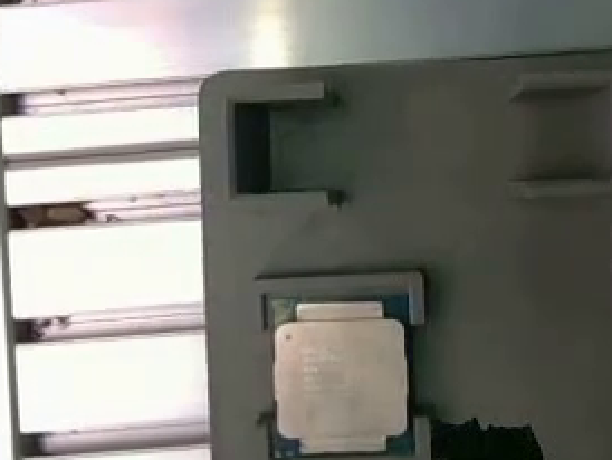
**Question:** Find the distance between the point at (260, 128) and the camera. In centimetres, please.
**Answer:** 29.7

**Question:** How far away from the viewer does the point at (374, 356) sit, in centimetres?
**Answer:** 29.5

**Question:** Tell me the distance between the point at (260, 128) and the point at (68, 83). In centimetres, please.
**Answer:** 7.5

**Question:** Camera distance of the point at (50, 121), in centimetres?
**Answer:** 32.4

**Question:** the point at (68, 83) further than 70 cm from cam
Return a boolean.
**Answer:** false

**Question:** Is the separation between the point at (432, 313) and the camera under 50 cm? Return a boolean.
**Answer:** true

